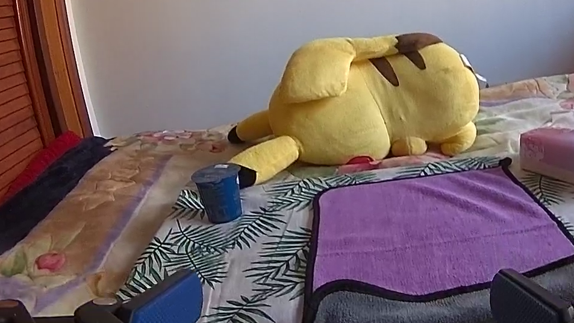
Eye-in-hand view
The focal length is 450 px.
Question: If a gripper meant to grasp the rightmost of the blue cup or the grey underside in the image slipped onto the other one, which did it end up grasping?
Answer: The blue cup

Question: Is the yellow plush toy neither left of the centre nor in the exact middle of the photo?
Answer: Yes

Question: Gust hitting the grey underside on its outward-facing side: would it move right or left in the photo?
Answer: Left

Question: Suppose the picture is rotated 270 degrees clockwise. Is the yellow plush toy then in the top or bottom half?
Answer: Top

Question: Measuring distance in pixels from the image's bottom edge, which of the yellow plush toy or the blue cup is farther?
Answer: The yellow plush toy

